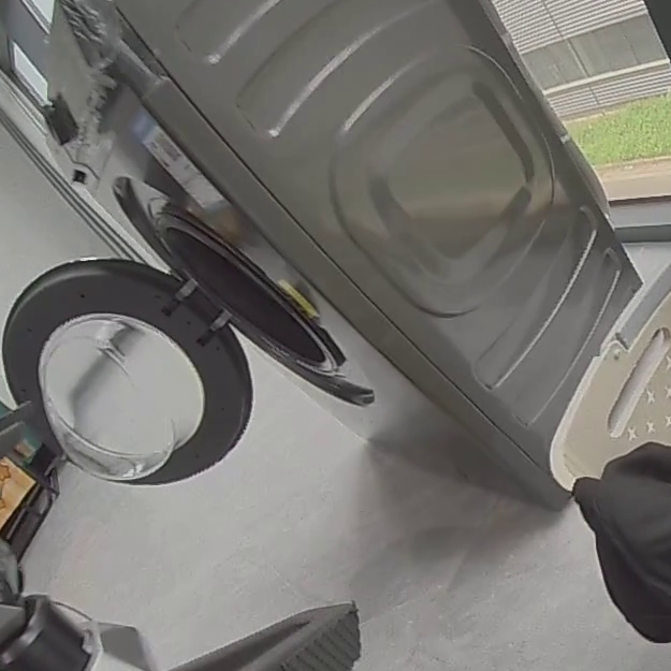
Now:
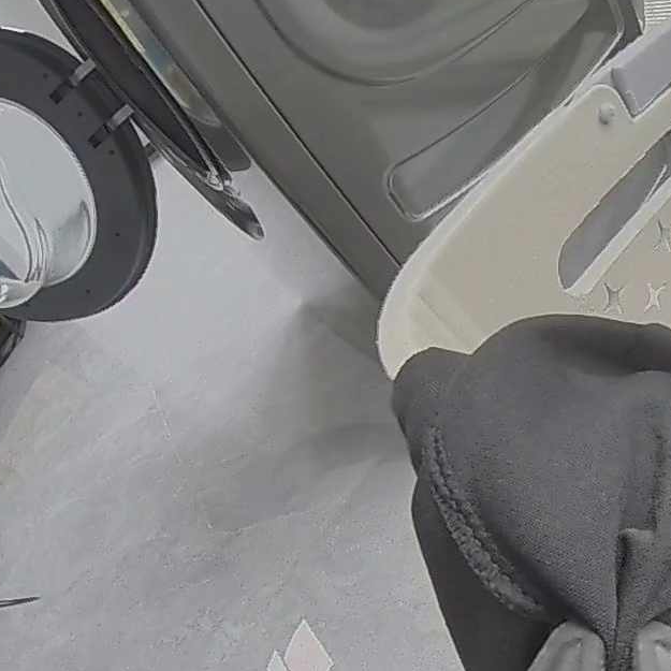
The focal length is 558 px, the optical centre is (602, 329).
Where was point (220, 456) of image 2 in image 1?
[326, 572]
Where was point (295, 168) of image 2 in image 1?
[422, 372]
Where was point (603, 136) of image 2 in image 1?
[618, 363]
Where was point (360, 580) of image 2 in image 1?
[474, 636]
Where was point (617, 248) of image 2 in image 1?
[631, 407]
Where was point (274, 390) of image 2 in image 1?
[361, 512]
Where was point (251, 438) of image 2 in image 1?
[352, 553]
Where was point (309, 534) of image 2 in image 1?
[424, 613]
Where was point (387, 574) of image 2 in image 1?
[494, 627]
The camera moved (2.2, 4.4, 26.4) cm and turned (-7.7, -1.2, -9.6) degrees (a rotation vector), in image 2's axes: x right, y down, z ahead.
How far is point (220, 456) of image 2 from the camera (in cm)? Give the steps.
Match in image 1: (326, 572)
Lens distortion: too large to triangulate
Depth by eye ≈ 74.4 cm
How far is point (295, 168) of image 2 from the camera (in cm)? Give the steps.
Match in image 1: (422, 372)
Lens distortion: too large to triangulate
Depth by eye ≈ 33.1 cm
